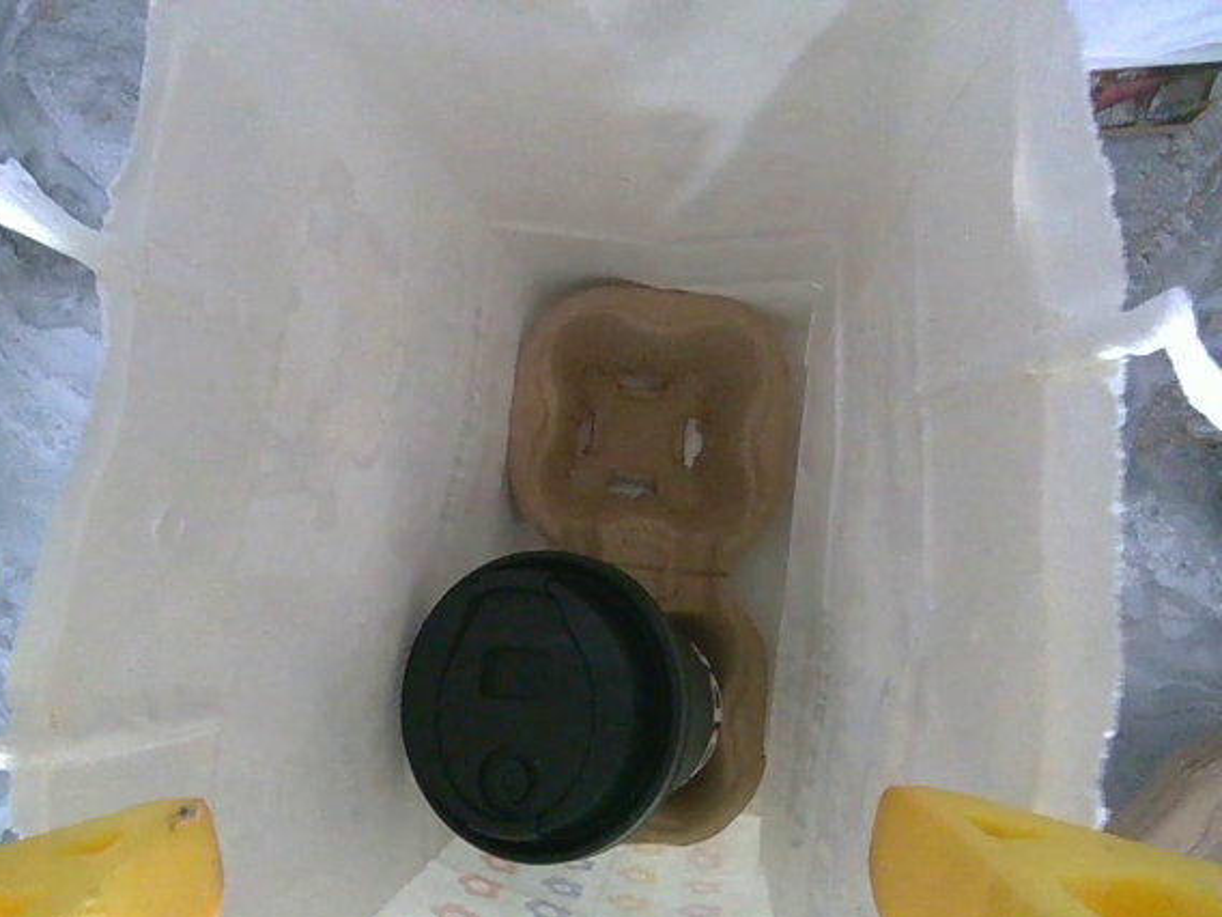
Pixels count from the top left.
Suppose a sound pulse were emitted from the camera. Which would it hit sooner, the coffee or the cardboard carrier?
the coffee
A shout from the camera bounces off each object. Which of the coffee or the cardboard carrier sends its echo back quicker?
the coffee
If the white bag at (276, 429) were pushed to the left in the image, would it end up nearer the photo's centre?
no
